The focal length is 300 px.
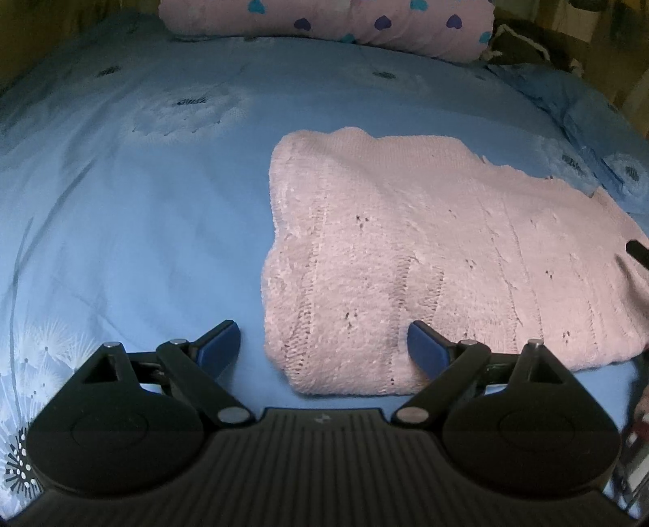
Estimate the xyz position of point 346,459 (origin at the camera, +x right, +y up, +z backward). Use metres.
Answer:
(0.004, -0.038, -0.048)

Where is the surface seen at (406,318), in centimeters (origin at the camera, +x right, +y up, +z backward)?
(4.1, -3.1, -14.6)

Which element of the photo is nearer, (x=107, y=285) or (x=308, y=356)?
(x=308, y=356)

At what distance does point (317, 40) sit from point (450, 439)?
0.790 meters

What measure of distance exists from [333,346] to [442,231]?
0.360ft

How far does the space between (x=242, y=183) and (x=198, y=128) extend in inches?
4.54

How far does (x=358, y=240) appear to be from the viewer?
6.28 inches

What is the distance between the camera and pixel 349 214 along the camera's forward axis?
16.7 centimetres

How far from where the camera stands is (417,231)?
17.9cm

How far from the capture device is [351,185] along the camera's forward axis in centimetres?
17.9

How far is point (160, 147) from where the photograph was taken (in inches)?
10.27

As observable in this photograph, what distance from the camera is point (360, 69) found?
491 mm

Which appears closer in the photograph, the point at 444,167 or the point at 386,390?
the point at 386,390

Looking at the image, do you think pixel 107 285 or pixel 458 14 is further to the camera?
pixel 458 14

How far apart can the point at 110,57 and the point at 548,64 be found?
1.440 m

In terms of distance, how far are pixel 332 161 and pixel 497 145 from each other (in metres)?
0.285

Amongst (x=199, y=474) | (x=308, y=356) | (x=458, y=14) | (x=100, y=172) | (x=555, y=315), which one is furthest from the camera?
(x=458, y=14)

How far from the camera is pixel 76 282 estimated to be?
0.159 meters

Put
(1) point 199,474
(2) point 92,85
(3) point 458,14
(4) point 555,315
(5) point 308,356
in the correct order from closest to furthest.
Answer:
(1) point 199,474 → (5) point 308,356 → (4) point 555,315 → (2) point 92,85 → (3) point 458,14

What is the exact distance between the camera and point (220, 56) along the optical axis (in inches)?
19.02

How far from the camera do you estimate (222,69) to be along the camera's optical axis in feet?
1.395

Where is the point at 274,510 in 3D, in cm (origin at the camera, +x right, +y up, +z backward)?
(-0.8, -4.0, -3.5)

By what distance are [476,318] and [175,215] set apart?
0.704ft
